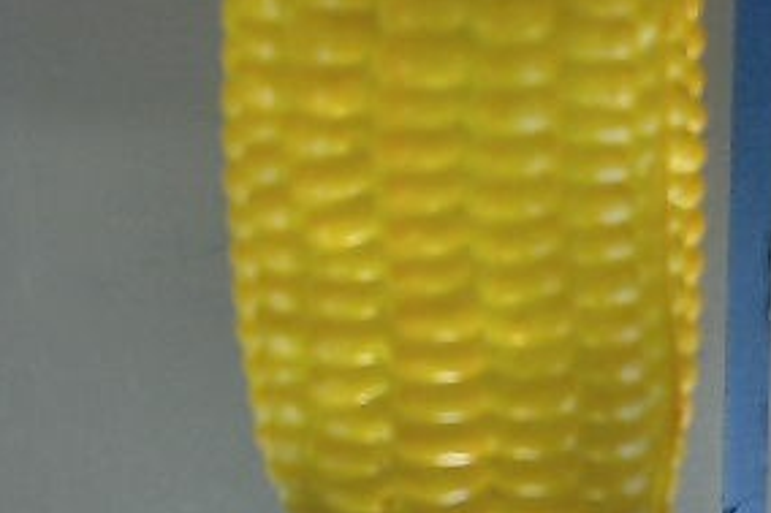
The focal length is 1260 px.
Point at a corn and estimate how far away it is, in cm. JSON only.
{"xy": [465, 42], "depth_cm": 11.8}
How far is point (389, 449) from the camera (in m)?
0.12
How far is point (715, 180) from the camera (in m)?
0.28
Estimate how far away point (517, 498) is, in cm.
12.4
